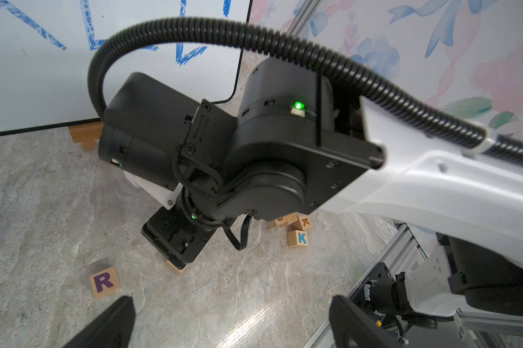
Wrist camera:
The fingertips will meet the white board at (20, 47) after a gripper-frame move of 23.5 cm to the left, 11.5 cm up and 20.6 cm forward.
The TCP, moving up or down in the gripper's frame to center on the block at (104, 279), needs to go 13.8 cm down.
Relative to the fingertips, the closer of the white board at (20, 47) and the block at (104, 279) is the block.
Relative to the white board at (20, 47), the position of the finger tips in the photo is lower.
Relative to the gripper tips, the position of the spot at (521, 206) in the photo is higher.
